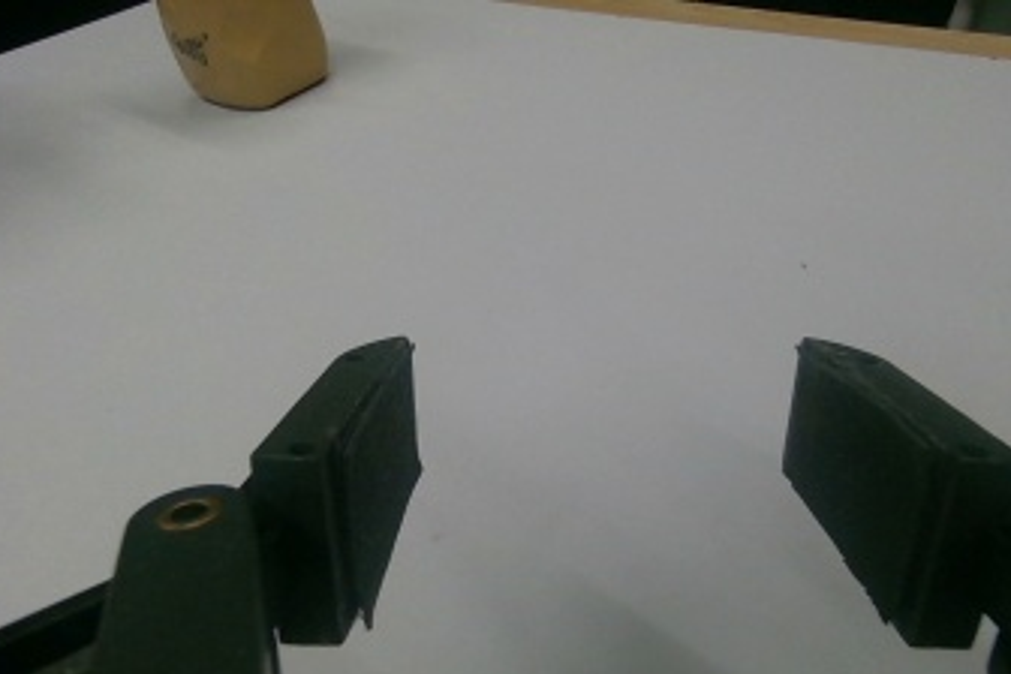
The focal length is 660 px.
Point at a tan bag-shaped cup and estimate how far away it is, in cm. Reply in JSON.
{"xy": [248, 43], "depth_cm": 32.5}
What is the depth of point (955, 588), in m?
0.071
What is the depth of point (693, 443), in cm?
16.1
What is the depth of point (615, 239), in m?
0.227
